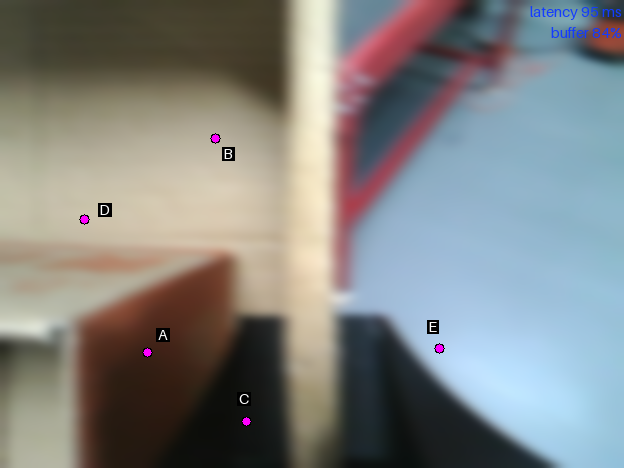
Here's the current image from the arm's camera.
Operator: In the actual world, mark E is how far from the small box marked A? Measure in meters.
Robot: 0.994 m
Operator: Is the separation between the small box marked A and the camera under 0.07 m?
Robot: No
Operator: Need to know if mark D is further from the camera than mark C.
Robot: Yes
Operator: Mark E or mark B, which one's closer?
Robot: Mark B
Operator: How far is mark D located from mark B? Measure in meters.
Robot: 0.088 m
